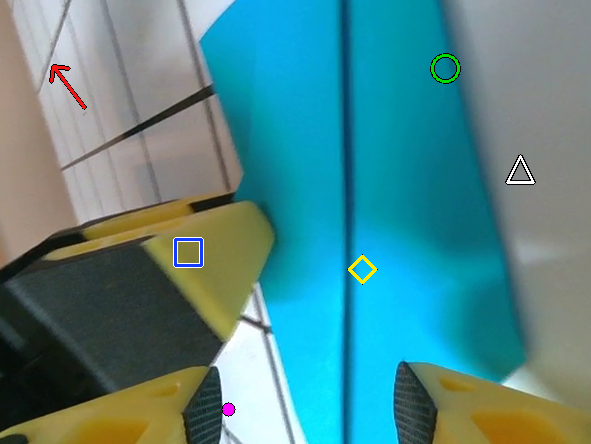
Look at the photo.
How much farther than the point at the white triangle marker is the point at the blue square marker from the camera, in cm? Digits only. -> 4.0
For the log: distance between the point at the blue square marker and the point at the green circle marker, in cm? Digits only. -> 7.7
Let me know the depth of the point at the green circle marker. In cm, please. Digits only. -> 8.5
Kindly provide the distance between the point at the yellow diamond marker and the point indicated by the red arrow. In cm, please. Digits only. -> 42.8
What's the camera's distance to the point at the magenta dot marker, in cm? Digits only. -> 27.8
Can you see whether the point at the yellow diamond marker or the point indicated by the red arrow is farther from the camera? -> point indicated by the red arrow
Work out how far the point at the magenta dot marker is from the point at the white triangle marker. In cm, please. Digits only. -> 24.9
